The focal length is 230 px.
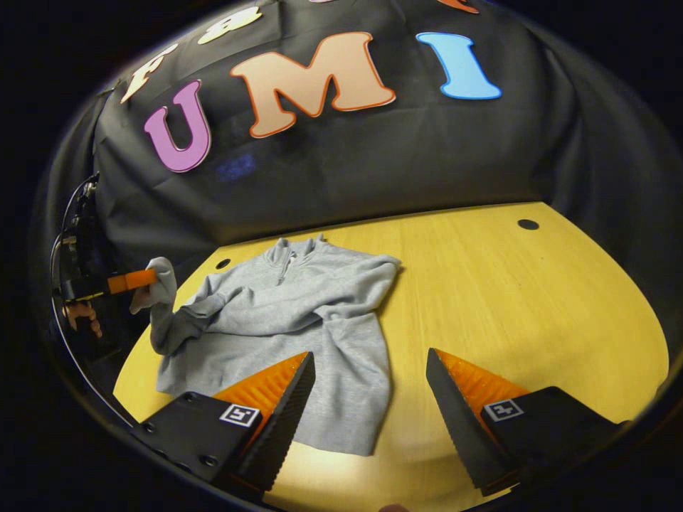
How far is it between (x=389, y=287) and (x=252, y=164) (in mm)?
505

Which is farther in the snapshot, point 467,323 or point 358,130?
point 358,130

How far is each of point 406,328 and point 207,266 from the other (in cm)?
67.9

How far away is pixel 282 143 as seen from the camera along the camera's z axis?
50.2cm

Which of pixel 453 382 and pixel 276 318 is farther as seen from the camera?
pixel 276 318

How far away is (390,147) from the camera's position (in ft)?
1.578

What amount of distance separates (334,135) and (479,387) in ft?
1.882

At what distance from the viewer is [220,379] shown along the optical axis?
257 mm

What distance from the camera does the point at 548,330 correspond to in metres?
0.193

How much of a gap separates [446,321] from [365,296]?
12.3 centimetres

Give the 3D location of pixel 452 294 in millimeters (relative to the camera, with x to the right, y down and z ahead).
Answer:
(167, 67, 315)

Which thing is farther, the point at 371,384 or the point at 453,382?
the point at 371,384

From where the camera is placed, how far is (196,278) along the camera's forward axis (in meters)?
0.630

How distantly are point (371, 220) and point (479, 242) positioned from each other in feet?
1.029

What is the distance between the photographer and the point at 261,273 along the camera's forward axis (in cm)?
52.2

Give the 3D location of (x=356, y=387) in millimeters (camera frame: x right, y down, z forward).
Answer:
(13, 168, 219)

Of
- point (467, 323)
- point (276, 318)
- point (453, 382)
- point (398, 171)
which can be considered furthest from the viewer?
point (398, 171)

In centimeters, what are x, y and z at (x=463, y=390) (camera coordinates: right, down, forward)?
(5.6, 7.3, 7.9)

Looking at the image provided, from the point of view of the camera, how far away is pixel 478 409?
61mm

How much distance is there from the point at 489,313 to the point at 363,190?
445 millimetres

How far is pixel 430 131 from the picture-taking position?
436mm

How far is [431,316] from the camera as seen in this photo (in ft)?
0.955

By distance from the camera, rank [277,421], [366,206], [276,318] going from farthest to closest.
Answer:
[366,206] → [276,318] → [277,421]
